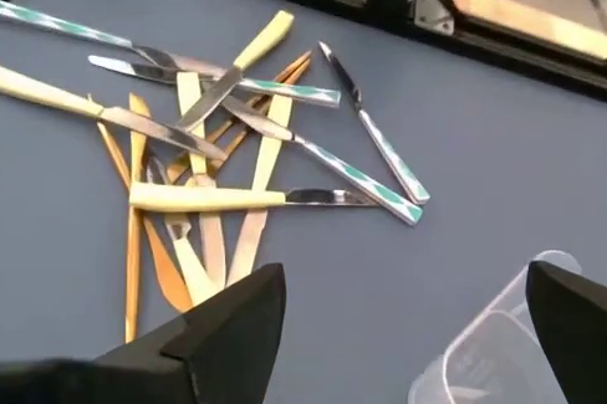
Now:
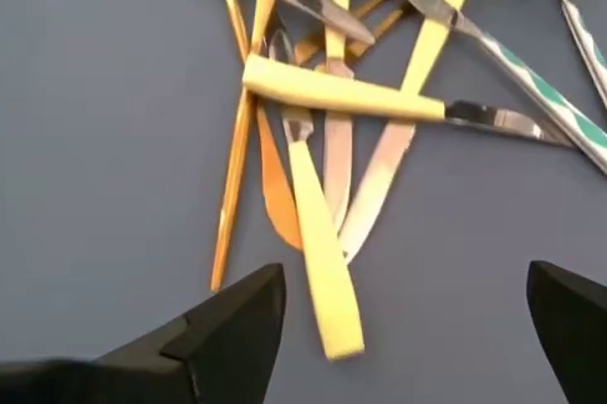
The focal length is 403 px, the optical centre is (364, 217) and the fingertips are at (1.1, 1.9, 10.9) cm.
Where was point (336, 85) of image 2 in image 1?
[204, 193]
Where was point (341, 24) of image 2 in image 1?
[202, 149]
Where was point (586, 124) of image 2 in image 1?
[382, 190]
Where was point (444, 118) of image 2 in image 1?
[286, 203]
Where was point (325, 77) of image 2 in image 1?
[194, 189]
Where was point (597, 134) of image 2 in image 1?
[390, 195]
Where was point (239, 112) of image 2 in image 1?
[130, 225]
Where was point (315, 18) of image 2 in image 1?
[180, 147]
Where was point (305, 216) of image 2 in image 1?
[194, 291]
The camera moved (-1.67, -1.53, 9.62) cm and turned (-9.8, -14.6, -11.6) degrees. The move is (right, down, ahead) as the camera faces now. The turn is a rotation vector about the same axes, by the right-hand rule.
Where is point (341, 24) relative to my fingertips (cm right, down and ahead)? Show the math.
In image 1: (202, 149)
Lens distortion: small
Without the rotation = (202, 149) rotated by (9.8, 14.6, 11.6) degrees = (330, 61)
Disparity in y = 61 - 24 = 37 px
Pixels from centre = 61 - 217 = -156 px
Depth = (focal length * move down - pixels from centre * move ahead) / disparity = (403 * (-1.53) - (-156) * 9.62) / 37 = (-616.59 - (-1500.72)) / 37 = 884.13 / 37 = 23.9 cm
Right of the camera = (x - centre x) * depth / focal length = (341 - 364) * 23.9 / 403 = -1.4 cm
Down from the camera = (y - centre y) * depth / focal length = (24 - 217) * 23.9 / 403 = -11.4 cm
Offset = (right, down, depth) - fingertips = (-1.4, -11.4, 23.9) - (1.1, 1.9, 10.9) = (-2.5, -13.3, 13.0) cm
Between the fingers? no
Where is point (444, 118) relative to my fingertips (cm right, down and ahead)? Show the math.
In image 1: (286, 203)
Lens distortion: small
Without the rotation = (286, 203) rotated by (9.8, 14.6, 11.6) degrees = (400, 129)
Disparity in x = 400 - 444 = -44 px
Pixels from centre = 400 - 364 = 36 px
Depth = (focal length * move right - pixels from centre * move ahead) / disparity = (403 * (-1.67) - 36 * 9.62) / (-44) = (-673.01 - 346.32) / (-44) = -1019.33 / (-44) = 23.2 cm
Right of the camera = (x - centre x) * depth / focal length = (444 - 364) * 23.2 / 403 = 4.6 cm
Down from the camera = (y - centre y) * depth / focal length = (118 - 217) * 23.2 / 403 = -5.7 cm
Offset = (right, down, depth) - fingertips = (4.6, -5.7, 23.2) - (1.1, 1.9, 10.9) = (3.5, -7.6, 12.3) cm
Between the fingers? no
